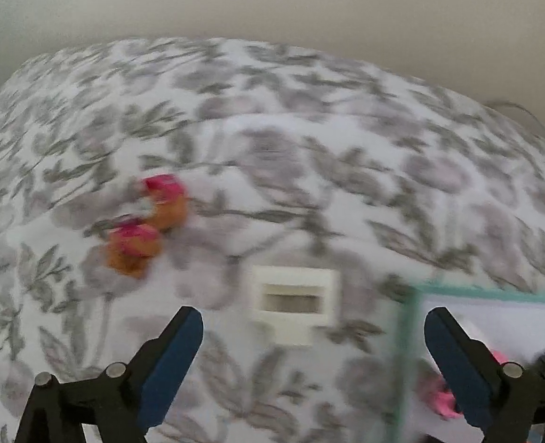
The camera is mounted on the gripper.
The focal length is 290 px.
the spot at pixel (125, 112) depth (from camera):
11 in.
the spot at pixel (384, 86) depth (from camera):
11 in.
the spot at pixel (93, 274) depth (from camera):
8 in.
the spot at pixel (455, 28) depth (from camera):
10 in.
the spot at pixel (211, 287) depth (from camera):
8 in.
